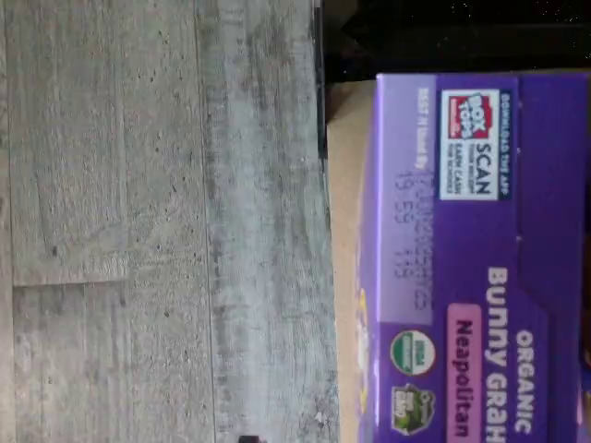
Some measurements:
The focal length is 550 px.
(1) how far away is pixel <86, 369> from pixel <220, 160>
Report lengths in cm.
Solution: 17.7
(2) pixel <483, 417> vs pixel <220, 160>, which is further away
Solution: pixel <220, 160>
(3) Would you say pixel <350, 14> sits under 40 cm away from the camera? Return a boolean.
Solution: True
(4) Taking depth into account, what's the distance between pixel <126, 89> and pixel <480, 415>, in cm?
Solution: 36.2
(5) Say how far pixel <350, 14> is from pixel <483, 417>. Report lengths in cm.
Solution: 21.0
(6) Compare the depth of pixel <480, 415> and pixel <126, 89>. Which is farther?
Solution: pixel <126, 89>
